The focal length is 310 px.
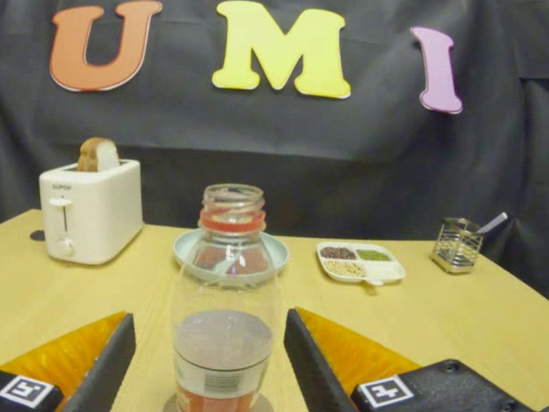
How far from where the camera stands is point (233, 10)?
2.140 ft

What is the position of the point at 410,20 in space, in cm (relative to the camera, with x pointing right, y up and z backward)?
(43.8, 59.8, -68.8)

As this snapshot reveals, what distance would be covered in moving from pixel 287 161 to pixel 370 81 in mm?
331

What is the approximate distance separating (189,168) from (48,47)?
61.0 cm

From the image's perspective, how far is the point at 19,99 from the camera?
629mm

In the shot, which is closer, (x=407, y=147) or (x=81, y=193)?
(x=81, y=193)

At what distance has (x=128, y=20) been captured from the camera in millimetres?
627

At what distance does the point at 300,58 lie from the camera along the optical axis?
70.9 centimetres

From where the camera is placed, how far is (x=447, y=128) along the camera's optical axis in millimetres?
767

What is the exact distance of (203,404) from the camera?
6.35 inches

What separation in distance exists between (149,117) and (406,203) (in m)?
0.73

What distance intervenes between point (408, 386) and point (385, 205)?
0.80 m

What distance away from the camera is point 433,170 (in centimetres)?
79.9

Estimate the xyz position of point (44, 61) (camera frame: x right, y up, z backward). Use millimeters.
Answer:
(-630, 486, -616)

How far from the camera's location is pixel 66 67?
2.098 ft

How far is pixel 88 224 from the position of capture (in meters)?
0.42

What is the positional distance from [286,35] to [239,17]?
134 mm

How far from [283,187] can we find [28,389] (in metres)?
0.75

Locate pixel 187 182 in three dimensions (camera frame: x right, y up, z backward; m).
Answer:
(-0.219, 0.070, -0.770)

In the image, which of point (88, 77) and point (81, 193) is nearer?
point (81, 193)
